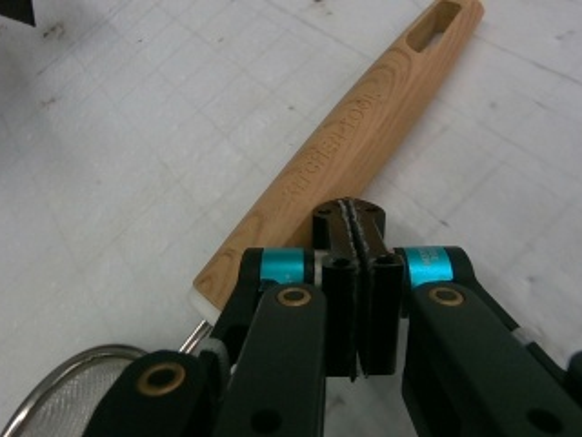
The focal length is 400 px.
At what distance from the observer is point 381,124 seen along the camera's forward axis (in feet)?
0.353

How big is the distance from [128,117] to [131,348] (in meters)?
0.097

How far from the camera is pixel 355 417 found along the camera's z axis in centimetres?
9.4

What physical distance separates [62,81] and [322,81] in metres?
0.139

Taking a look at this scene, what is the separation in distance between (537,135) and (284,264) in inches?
3.19

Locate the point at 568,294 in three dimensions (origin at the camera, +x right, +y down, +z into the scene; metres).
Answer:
(0.064, 0.017, 0.089)

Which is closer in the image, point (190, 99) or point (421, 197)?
point (421, 197)

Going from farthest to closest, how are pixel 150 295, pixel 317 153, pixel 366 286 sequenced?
pixel 150 295 → pixel 317 153 → pixel 366 286

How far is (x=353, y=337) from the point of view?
0.074 m

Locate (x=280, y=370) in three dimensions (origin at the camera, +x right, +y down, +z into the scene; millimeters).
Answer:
(-1, 19, 51)

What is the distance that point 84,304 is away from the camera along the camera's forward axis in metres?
0.136

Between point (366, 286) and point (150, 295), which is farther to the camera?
point (150, 295)

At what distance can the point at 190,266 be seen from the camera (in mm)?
128

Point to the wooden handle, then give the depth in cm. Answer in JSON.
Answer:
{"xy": [346, 144], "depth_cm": 9.9}

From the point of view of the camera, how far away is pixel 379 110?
11.0cm

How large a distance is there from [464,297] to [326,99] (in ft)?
0.299

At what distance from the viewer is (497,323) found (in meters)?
0.059

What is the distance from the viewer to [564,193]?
9.7 centimetres
